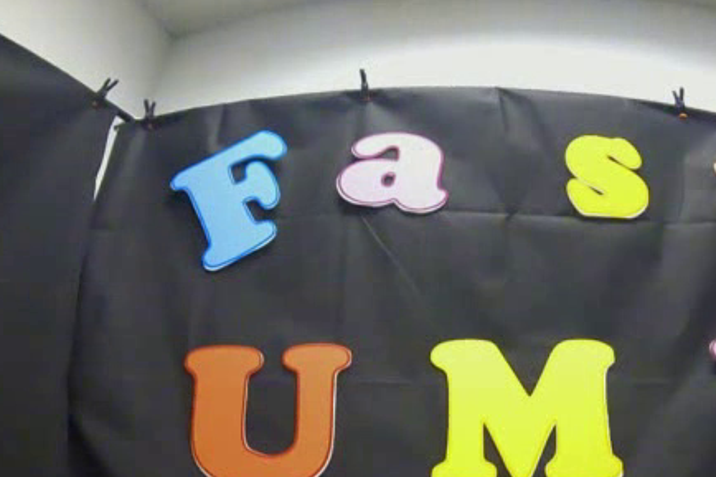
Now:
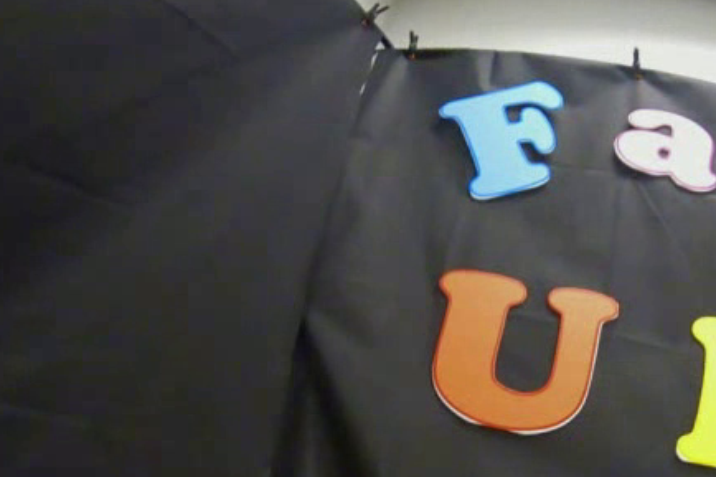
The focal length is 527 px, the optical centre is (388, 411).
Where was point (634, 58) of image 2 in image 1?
[361, 80]
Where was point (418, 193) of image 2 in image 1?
[158, 275]
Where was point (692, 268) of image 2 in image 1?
[424, 294]
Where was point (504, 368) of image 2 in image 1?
[253, 435]
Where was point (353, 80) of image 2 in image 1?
[89, 169]
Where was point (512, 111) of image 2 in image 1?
[237, 169]
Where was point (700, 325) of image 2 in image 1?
[438, 353]
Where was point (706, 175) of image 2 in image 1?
[434, 193]
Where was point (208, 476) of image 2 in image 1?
out of view
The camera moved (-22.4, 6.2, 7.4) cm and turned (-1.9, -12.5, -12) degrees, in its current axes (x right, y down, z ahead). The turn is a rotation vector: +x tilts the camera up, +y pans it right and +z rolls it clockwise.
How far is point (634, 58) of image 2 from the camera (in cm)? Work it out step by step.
Match in image 1: (361, 80)
Lens distortion: too large to triangulate
Estimated depth ~ 84.3 cm
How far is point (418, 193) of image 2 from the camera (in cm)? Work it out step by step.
Match in image 1: (158, 275)
Lens distortion: too large to triangulate
Estimated depth ~ 89.3 cm
